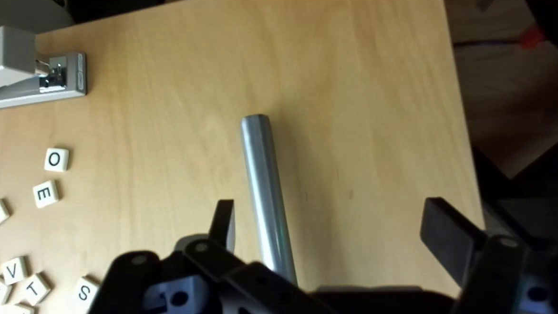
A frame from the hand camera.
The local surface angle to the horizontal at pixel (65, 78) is 7°.
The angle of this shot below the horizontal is 78°.
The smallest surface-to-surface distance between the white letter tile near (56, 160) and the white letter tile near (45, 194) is 0.8 cm.
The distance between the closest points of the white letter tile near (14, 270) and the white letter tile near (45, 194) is 4.3 cm.
